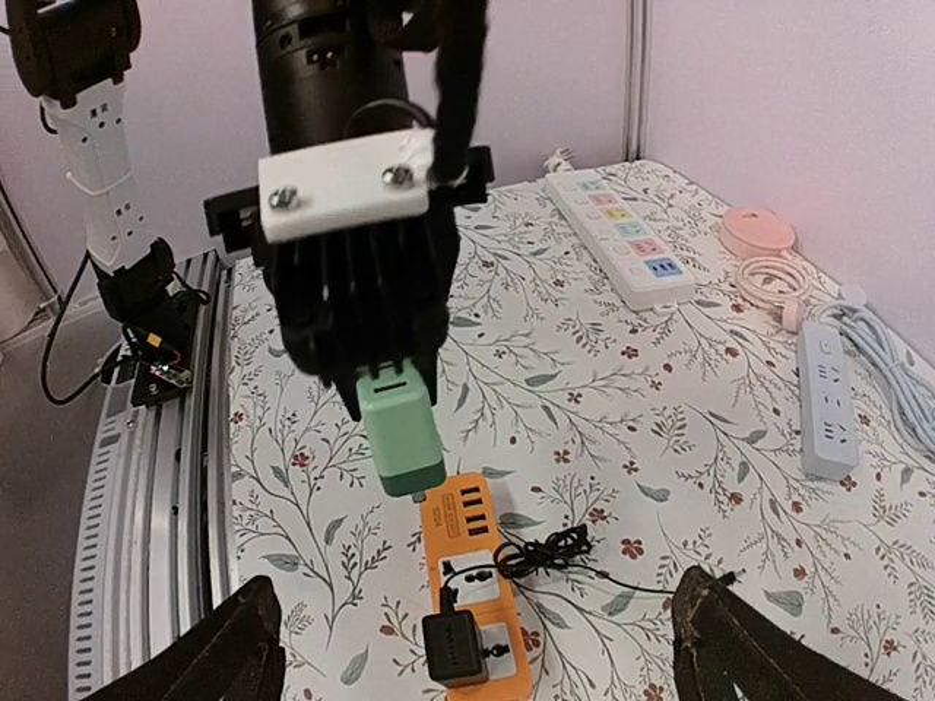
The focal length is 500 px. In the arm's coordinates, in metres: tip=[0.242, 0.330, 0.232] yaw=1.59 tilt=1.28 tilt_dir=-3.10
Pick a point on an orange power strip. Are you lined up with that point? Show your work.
Orange power strip: at (459, 519)
Where the gripper would land if it went straight down: below the picture
Gap right in the picture ~ -0.026 m
Gap up in the picture ~ 0.127 m
Picture right, in the arm's axes = (cos(yaw), sin(yaw)) = (cos(1.59), sin(1.59)) = (-0.019, 1.000)
Picture up, in the arm's axes = (-sin(yaw), cos(yaw)) = (-1.000, -0.019)
Move = gap right * picture right + gap up * picture up = -0.026 * (-0.019, 1.000) + 0.127 * (-1.000, -0.019) = (-0.127, -0.028) m
New position = tip + move = (0.242, 0.330) + (-0.127, -0.028) = (0.115, 0.302) m
Distance to move = sqrt((-0.127)**2 + (-0.028)**2) = 0.130 m
Lined up (within 0.02 m)? 0.130 >= 0.02, so no
